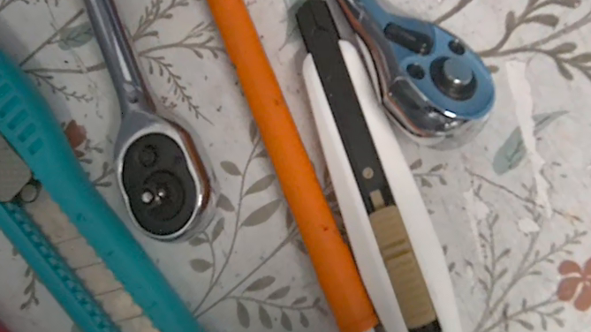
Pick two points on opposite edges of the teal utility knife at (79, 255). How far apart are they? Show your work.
Physical size ≈ 3.1 cm
Edge pixels: (41, 283), (124, 225)
Apparent size = √((124 - 41)² + (283 - 225)²) = 101 px
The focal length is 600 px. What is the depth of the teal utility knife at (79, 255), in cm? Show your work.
Distance = focal length · physical size / apparent size = 600 · 3.1 / 101 = 18.4 cm
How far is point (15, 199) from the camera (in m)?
0.183
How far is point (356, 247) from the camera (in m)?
0.166
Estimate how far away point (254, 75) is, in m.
0.174
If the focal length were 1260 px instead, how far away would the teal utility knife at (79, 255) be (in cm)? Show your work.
Distance = focal length · physical size / apparent size = 1260 · 3.1 / 101 = 38.7 cm
